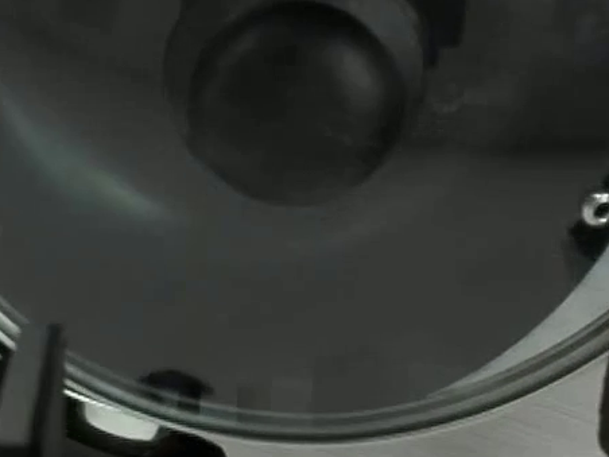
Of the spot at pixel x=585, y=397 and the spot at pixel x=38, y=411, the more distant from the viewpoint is the spot at pixel x=585, y=397.
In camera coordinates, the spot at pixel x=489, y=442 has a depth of 45.8cm.
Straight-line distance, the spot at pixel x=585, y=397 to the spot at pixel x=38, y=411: 35.5cm.
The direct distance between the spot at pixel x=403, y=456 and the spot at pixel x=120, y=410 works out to 18.1cm.
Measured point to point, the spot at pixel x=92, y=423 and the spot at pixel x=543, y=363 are 15.4cm apart.
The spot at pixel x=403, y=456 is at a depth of 46.8cm.
